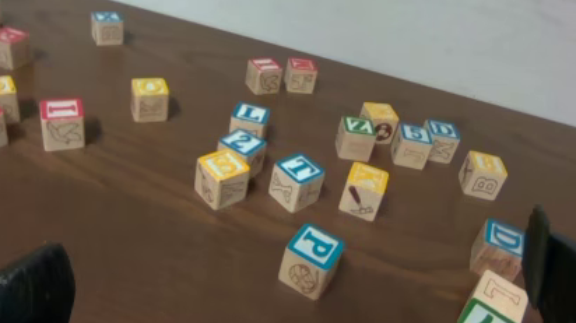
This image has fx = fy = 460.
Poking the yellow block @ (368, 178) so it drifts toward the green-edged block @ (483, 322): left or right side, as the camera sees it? Left.
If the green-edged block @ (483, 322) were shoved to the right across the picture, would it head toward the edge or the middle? The edge.
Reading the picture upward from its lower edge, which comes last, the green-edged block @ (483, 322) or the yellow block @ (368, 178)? The yellow block.
